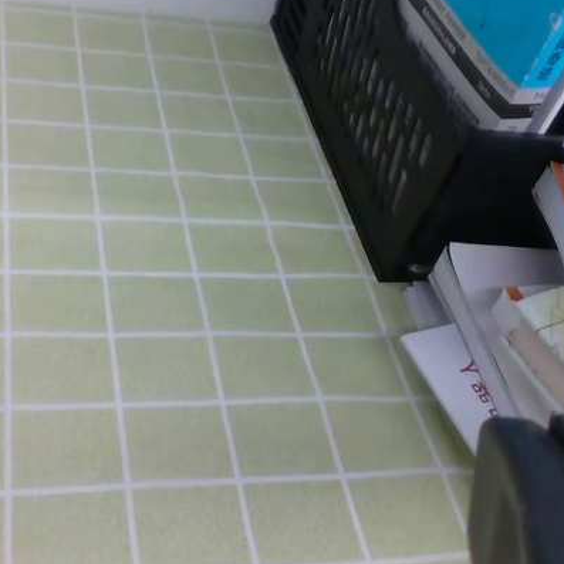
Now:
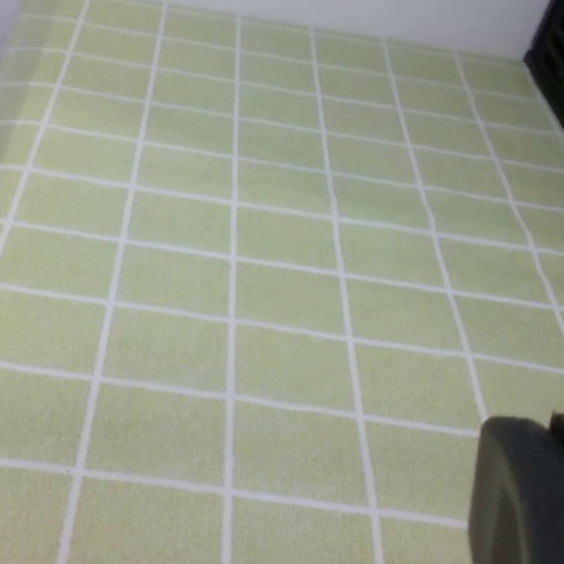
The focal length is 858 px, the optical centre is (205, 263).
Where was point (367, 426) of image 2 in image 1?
[124, 413]
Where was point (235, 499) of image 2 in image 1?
[13, 498]
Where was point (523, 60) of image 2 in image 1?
[269, 24]
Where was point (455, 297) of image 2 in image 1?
[200, 280]
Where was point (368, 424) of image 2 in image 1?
[125, 410]
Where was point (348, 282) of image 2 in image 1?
[110, 279]
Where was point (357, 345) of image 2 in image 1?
[117, 340]
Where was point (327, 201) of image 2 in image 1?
[91, 200]
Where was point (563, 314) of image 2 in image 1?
[288, 282]
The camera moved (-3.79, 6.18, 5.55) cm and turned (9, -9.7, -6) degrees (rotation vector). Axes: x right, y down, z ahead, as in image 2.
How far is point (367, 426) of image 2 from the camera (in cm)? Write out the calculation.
Same point in image 1: (124, 413)
Lens distortion: small
With the camera's turn undone = (124, 413) rotated by (-9, 9.7, 6) degrees = (246, 554)
Disparity in y = 554 - 426 = 128 px
Pixels from centre = 554 - 263 = 291 px
Depth = (focal length * move down - pixels from centre * move ahead) / disparity = (858 * 6.18 - 291 * 5.55) / 128 = (5302.44 - 1615.05) / 128 = 3687.39 / 128 = 28.8 cm
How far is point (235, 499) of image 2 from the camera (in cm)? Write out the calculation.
Same point in image 1: (13, 498)
Lens distortion: small
With the camera's turn undone = (13, 498) rotated by (-9, 9.7, 6) degrees = (124, 627)
Disparity in y = 627 - 499 = 128 px
Pixels from centre = 627 - 263 = 364 px
Depth = (focal length * move down - pixels from centre * move ahead) / disparity = (858 * 6.18 - 364 * 5.55) / 128 = (5302.44 - 2020.2) / 128 = 3282.24 / 128 = 25.6 cm
